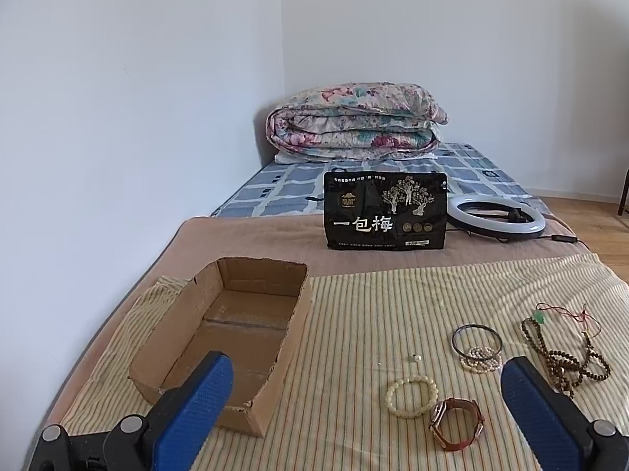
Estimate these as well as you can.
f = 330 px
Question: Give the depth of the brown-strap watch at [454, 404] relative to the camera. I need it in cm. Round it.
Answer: I'd say 32cm.

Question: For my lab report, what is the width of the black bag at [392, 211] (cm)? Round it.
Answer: About 15cm across.

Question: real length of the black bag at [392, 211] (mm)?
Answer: That's around 236mm.

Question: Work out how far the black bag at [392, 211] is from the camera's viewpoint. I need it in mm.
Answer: 620mm from the camera.

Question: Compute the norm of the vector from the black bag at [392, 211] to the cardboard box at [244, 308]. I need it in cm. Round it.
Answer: Just about 33cm.

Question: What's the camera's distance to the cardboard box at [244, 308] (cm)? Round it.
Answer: 48cm.

